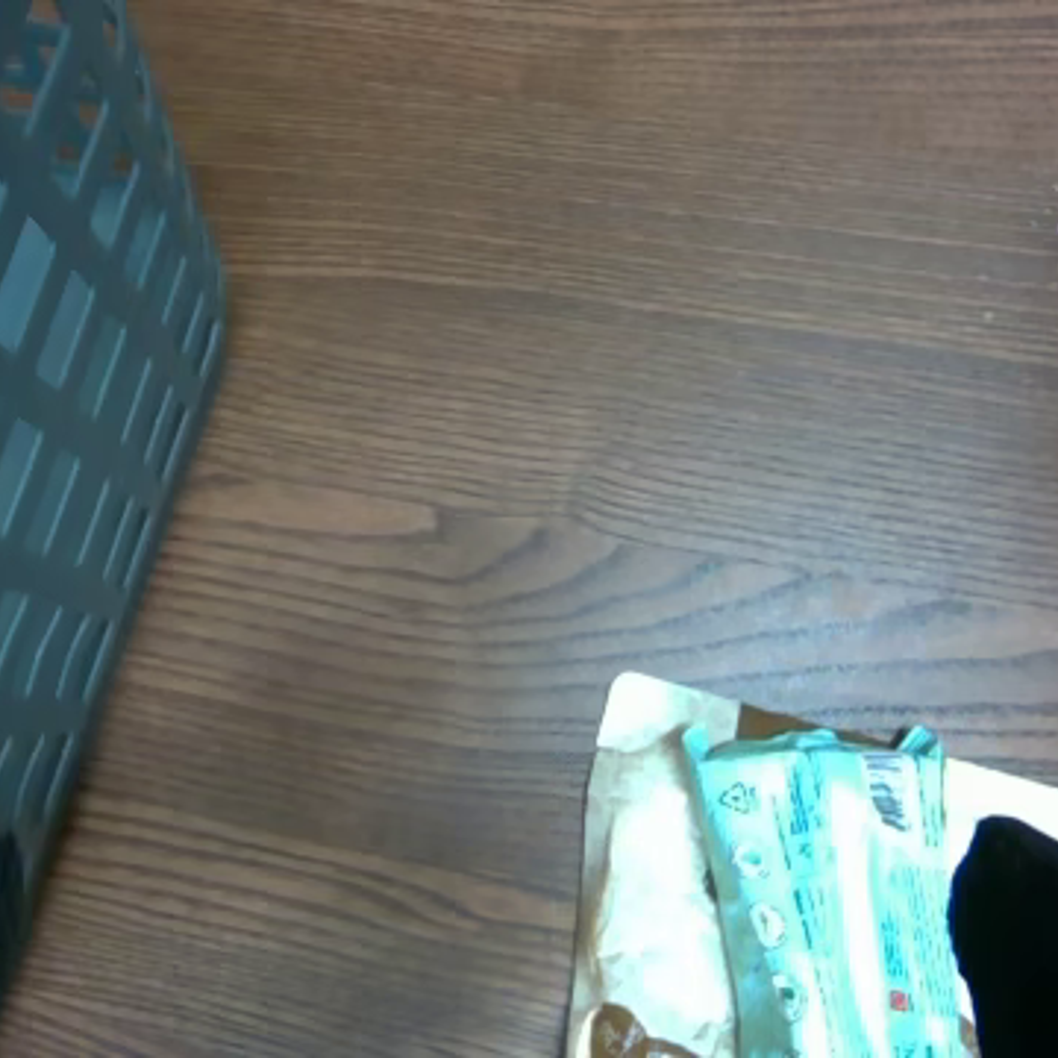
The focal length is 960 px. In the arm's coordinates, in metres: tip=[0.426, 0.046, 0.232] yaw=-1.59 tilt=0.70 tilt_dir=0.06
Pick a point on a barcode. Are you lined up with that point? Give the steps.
Barcode: pixel (883, 765)
Spot straight below the gripper: (499, 799)
Gap right in the picture ≈ 0.120 m
Gap up in the picture ≈ 0.012 m
Picture right, in the arm's axes = (cos(yaw), sin(yaw)) = (cos(-1.59), sin(-1.59)) = (-0.019, -1.000)
Picture up, in the arm's axes = (-sin(yaw), cos(yaw)) = (1.000, -0.019)
Move = gap right · picture right + gap up · picture up = 0.120 · (-0.019, -1.000) + 0.012 · (1.000, -0.019) = (0.010, -0.120) m
Goal = tip + move = (0.426, 0.046) + (0.010, -0.120) = (0.436, -0.074) m
Length of the move = √(0.010² + (-0.120)²) = 0.120 m
Lined up (within 0.02 m)? 0.120 ≥ 0.02, so no
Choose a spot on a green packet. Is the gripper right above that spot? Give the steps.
Green packet: pixel (824, 809)
Spot straight below the gripper: (499, 799)
Gap right in the picture ≈ 0.098 m
Gap up in the picture ≈ -0.001 m
Picture right, in the arm's axes = (cos(yaw), sin(yaw)) = (cos(-1.59), sin(-1.59)) = (-0.019, -1.000)
Picture up, in the arm's axes = (-sin(yaw), cos(yaw)) = (1.000, -0.019)
Move = gap right · picture right + gap up · picture up = 0.098 · (-0.019, -1.000) + (-0.001) · (1.000, -0.019) = (-0.003, -0.098) m
Goal = tip + move = (0.426, 0.046) + (-0.003, -0.098) = (0.423, -0.052) m
Length of the move = √((-0.003)² + (-0.098)²) = 0.098 m
Lined up (within 0.02 m)? 0.098 ≥ 0.02, so no
